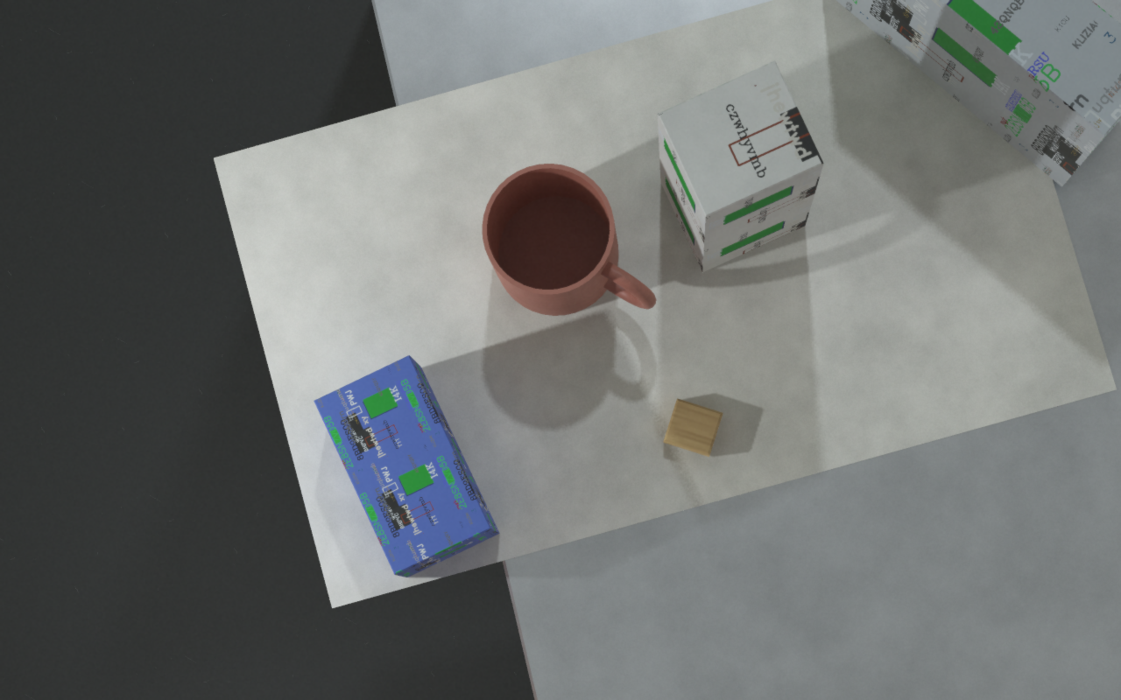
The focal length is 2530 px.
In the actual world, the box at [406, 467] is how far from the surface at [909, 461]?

0.33 metres

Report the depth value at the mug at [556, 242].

1.68 metres

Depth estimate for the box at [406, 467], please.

1.60 metres

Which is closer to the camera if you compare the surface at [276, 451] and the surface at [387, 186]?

the surface at [387, 186]

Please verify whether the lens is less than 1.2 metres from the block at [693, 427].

nope

